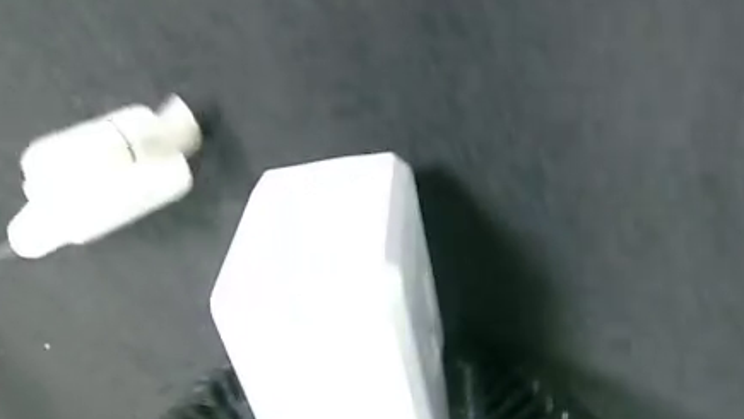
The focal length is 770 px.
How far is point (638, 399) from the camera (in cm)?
11.7
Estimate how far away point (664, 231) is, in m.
0.100
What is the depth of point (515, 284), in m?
0.116
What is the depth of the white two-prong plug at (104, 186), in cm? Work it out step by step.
Actual size ≈ 1.8 cm
Opposite edges: (82, 122), (119, 227)
Size in the image = √((119 − 82)² + (227 − 122)²) = 111 px
Depth = focal length × actual size ÷ size in the image = 770 × 1.8 ÷ 111 = 12.5 cm
